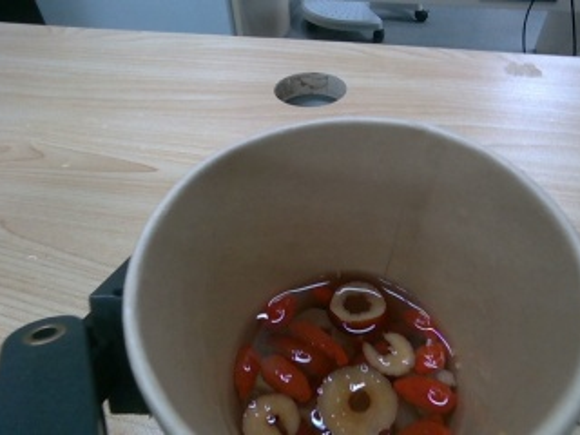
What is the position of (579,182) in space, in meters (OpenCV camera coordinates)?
(0.146, -0.018, 0.190)

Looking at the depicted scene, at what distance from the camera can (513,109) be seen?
241 mm

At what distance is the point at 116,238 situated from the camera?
0.599 ft

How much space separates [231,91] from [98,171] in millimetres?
105

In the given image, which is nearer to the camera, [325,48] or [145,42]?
[325,48]

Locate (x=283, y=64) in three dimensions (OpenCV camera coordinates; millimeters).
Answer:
(-4, -118, 302)

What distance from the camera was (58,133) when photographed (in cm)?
25.0

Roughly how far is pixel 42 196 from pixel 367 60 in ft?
0.768

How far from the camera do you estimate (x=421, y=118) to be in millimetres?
239

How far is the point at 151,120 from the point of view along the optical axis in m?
0.254

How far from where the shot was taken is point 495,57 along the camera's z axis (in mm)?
292

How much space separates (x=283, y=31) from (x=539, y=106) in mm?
1782

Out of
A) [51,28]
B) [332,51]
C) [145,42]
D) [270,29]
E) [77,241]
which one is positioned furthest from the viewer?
[270,29]

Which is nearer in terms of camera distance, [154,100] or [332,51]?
[154,100]

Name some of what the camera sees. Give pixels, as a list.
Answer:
- paper cup (363, 272)

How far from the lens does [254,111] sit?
25.5cm

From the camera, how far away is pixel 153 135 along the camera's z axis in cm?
24.2

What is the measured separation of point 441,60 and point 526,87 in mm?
65
